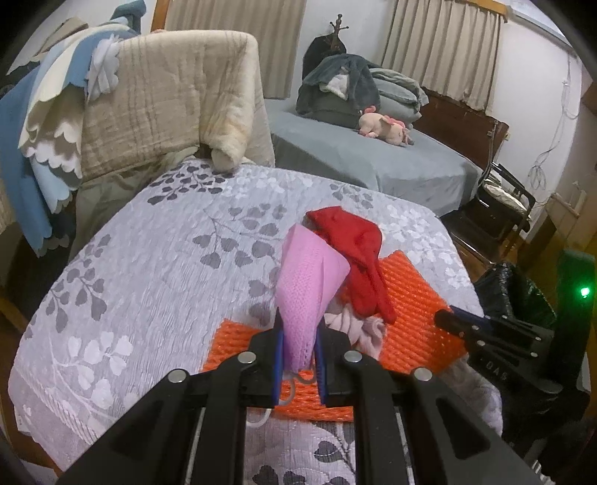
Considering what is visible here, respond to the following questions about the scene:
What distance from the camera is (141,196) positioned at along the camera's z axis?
312mm

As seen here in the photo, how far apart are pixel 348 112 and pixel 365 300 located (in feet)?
4.508

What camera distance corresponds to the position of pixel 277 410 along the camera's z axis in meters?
0.134

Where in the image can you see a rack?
(336, 28)

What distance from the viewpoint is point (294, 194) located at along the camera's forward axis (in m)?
0.379

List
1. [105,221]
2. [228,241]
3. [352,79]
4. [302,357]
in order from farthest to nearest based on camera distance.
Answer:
[352,79], [105,221], [228,241], [302,357]

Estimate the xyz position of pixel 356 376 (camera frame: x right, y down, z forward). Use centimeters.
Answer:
(2.0, 4.2, 6.8)

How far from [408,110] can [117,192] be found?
195.7 cm

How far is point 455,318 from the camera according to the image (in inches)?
6.50

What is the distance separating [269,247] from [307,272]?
169 millimetres

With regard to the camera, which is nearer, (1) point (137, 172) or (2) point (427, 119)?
(1) point (137, 172)

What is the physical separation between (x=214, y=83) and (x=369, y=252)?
0.438m

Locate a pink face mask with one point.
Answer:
[308, 291]

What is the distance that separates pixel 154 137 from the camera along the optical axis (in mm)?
342

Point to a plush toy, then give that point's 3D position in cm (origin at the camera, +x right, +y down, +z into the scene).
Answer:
(386, 127), at (48.4, -69.5, 104.3)

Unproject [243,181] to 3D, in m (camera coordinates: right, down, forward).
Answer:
(-0.098, -0.130, 0.384)

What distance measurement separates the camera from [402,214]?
395 mm

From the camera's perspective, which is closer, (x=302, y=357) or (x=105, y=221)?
(x=302, y=357)

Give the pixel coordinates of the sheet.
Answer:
[414,295]

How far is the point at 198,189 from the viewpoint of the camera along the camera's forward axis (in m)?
0.347

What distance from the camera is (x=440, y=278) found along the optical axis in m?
0.280
